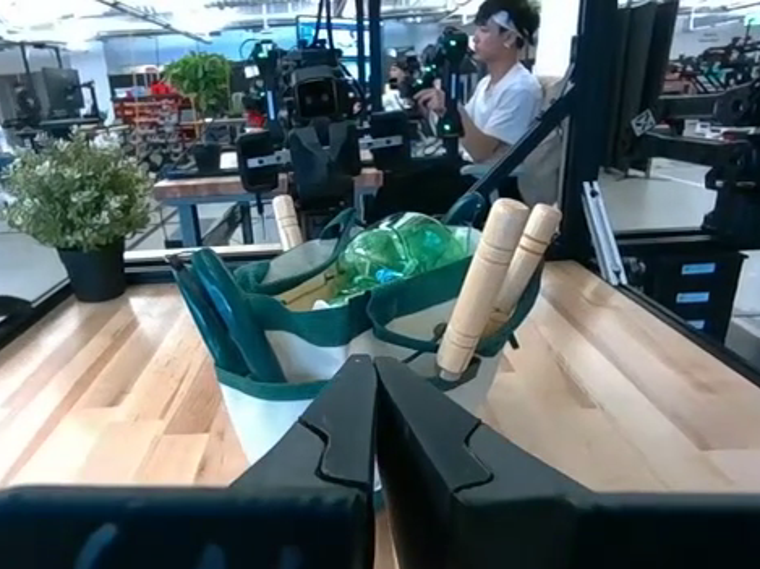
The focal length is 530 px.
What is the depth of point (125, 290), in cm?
68.2
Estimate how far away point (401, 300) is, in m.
0.285
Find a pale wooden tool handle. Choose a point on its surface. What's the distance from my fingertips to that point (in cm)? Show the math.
Where the fingertips would meet: at (371, 387), depth ≈ 11.0 cm
Pale wooden tool handle: at (465, 346), depth ≈ 27.0 cm
Forward = object depth − fingertip depth = 27.0 − 11.0 = 16.0 cm
Right of the fingertips ≈ 6.4 cm
Down from the fingertips ≈ 0.7 cm
Straight-line distance = √(forward² + right² + down²) = √(16.0² + 6.4² + 0.7²) = 17.2 cm
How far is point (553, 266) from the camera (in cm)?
64.6
